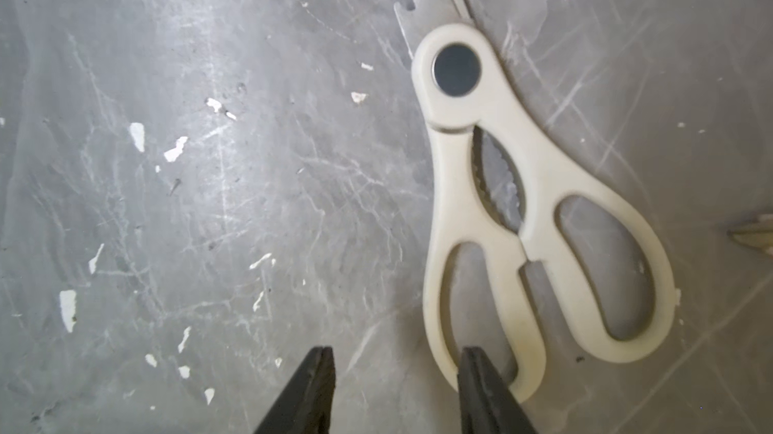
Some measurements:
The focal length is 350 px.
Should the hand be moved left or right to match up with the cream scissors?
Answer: right
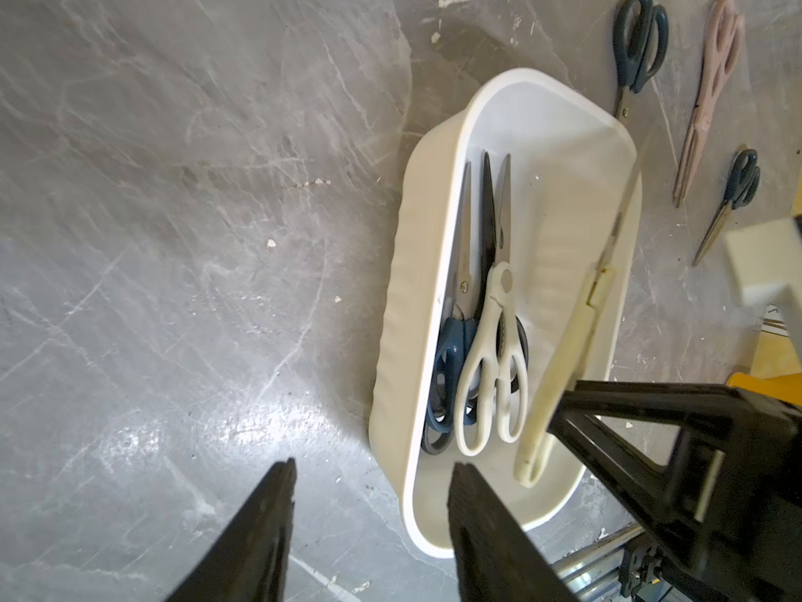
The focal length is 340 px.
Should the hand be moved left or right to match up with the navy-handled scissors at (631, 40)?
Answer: right
